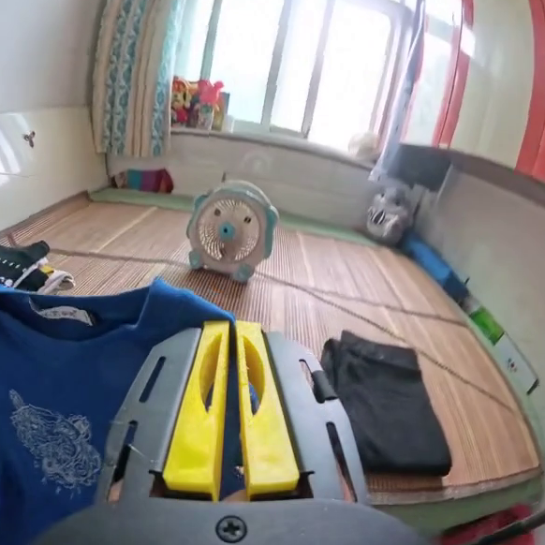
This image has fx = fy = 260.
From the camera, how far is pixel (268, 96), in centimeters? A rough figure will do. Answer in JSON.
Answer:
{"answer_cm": 187}
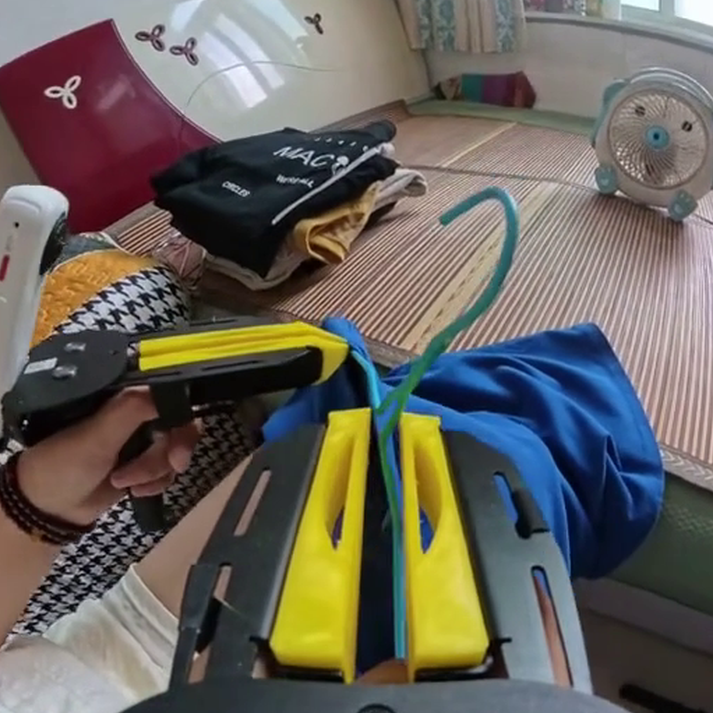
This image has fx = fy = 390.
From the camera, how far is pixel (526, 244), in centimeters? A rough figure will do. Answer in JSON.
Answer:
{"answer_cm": 68}
